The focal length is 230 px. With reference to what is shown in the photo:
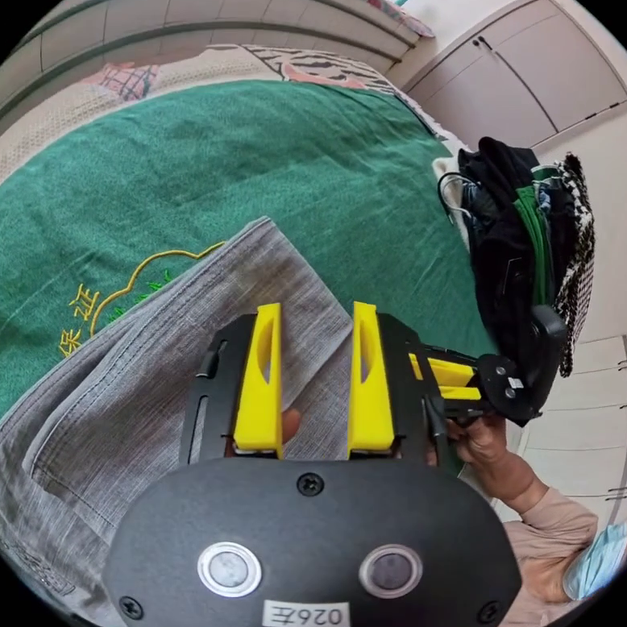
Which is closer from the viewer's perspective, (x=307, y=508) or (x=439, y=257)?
(x=307, y=508)

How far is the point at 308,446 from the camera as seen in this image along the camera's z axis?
7.07 inches

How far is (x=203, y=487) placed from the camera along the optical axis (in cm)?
4.4

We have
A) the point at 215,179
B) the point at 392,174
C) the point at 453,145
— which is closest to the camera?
the point at 215,179

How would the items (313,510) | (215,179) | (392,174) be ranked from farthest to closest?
1. (392,174)
2. (215,179)
3. (313,510)

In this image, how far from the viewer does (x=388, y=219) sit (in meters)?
0.325

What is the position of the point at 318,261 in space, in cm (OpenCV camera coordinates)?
(0.6, -5.9, 25.3)

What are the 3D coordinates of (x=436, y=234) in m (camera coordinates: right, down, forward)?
(0.240, -0.153, 0.390)

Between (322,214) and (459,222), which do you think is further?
(459,222)

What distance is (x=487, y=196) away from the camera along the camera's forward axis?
352mm

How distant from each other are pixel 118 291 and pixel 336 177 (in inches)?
12.03

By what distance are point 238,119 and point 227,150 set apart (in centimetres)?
6.1

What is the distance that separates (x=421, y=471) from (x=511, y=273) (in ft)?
1.666

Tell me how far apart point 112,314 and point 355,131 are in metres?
0.459

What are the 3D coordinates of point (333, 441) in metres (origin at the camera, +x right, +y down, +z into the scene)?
(0.018, 0.119, 0.193)

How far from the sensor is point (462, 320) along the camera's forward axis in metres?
0.381

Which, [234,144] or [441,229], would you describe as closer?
[234,144]

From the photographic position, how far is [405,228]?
1.125 feet

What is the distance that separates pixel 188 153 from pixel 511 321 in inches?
25.52

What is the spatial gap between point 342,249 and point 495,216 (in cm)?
35.2

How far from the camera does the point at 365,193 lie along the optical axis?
313 millimetres

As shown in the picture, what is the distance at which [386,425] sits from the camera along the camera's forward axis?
0.220ft

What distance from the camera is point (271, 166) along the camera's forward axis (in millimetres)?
248
